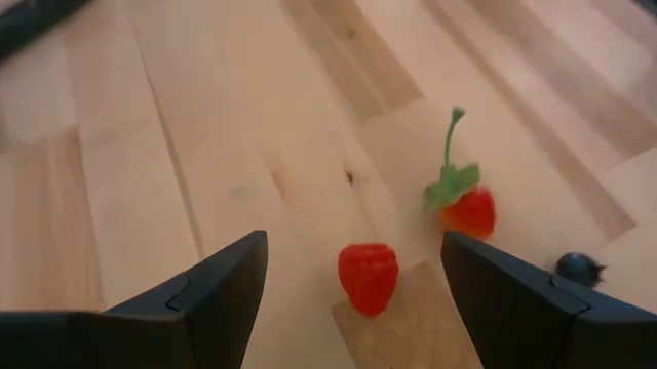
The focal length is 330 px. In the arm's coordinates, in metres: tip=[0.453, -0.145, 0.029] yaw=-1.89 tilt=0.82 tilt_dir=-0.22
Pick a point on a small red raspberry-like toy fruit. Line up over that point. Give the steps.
Small red raspberry-like toy fruit: at (366, 276)
Spot straight below the gripper: (362, 256)
Offset right in the picture ≈ 0.001 m
Offset up in the picture ≈ -0.007 m
Picture right, in the arm's axes = (cos(yaw), sin(yaw)) = (cos(-1.89), sin(-1.89)) = (-0.314, -0.949)
Picture up, in the arm's axes = (-sin(yaw), cos(yaw)) = (0.949, -0.314)
Move = offset right * picture right + offset up * picture up = 0.001 * (-0.314, -0.949) + (-0.007) * (0.949, -0.314) = (-0.007, 0.001) m
Target = tip + move = (0.453, -0.145) + (-0.007, 0.001) = (0.446, -0.144) m
Distance to move = sqrt((-0.007)^2 + 0.001^2) = 0.007 m
Lined up before the move (within 0.02 m)? 0.007 < 0.02, so yes
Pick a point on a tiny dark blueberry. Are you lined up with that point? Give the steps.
Tiny dark blueberry: at (578, 269)
Spot straight below the gripper: (362, 256)
Offset right in the picture ≈ 0.081 m
Offset up in the picture ≈ -0.005 m
Picture right, in the arm's axes = (cos(yaw), sin(yaw)) = (cos(-1.89), sin(-1.89)) = (-0.314, -0.949)
Picture up, in the arm's axes = (-sin(yaw), cos(yaw)) = (0.949, -0.314)
Move = offset right * picture right + offset up * picture up = 0.081 * (-0.314, -0.949) + (-0.005) * (0.949, -0.314) = (-0.030, -0.075) m
Target = tip + move = (0.453, -0.145) + (-0.030, -0.075) = (0.423, -0.220) m
Distance to move = sqrt((-0.030)^2 + (-0.075)^2) = 0.081 m
Lined up (within 0.02 m)? 0.081 >= 0.02, so no
